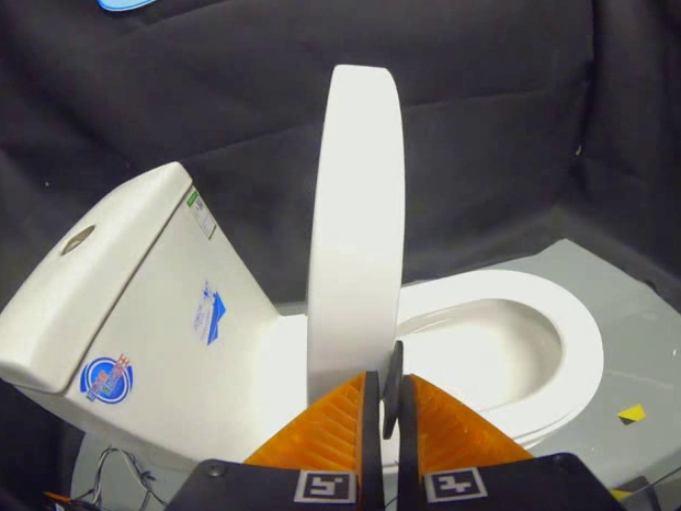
Can you tell how far the spot at (297,133) is from the camera, in cm?
78.5

For this image, is the spot at (449,32) less than 45 cm away from the camera?
Nope.

What's the distance from my viewpoint to the spot at (545,122), in cm?
80.1

Tell me the distance between the spot at (263,262) and the spot at (297,133). In cm, please.
45.3

need distance the spot at (172,274) to the spot at (589,142)
In cm, please.
111.0

What distance is there between the spot at (478,93) and the spot at (449,32), in cm?
19.3

